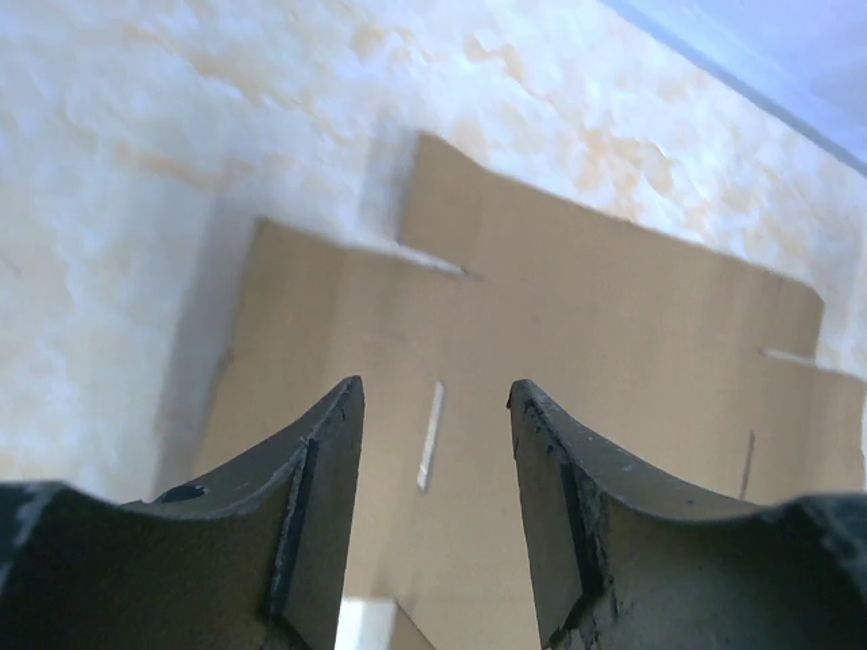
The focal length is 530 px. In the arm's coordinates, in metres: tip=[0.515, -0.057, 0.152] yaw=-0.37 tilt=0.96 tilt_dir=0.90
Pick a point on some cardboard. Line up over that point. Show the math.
Cardboard: pixel (675, 345)
Going straight down, the gripper lands at: (349, 370)
Gap right in the picture ≈ 0.222 m
Gap up in the picture ≈ 0.011 m
Picture right, in the arm's axes = (cos(yaw), sin(yaw)) = (cos(-0.37), sin(-0.37)) = (0.932, -0.362)
Picture up, in the arm's axes = (-sin(yaw), cos(yaw)) = (0.362, 0.932)
Move = gap right × picture right + gap up × picture up = 0.222 × (0.932, -0.362) + 0.011 × (0.362, 0.932) = (0.211, -0.070) m
Goal = tip + move = (0.515, -0.057) + (0.211, -0.070) = (0.726, -0.127) m
Length of the move = √(0.211² + (-0.070)²) = 0.222 m
Already lined up (within 0.02 m)? 0.222 ≥ 0.02, so no
